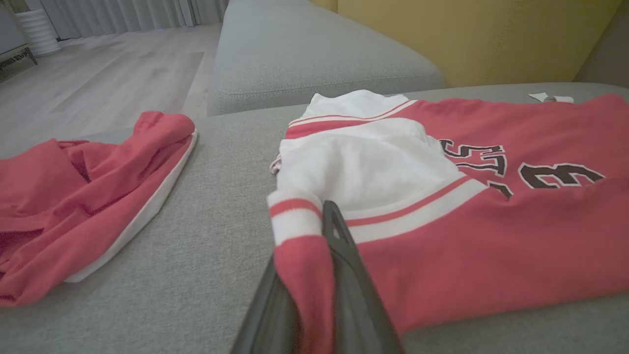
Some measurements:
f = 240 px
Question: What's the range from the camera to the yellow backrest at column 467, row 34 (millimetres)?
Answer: 525

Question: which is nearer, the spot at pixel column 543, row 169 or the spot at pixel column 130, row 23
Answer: spot at pixel column 543, row 169

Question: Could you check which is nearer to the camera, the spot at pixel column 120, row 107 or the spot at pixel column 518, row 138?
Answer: spot at pixel column 518, row 138

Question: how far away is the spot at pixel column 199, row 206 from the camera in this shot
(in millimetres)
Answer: 186

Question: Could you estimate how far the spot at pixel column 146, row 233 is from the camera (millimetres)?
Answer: 168

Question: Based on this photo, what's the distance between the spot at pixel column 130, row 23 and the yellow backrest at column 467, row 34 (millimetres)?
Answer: 3690

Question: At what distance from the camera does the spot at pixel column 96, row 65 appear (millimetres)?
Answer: 1789

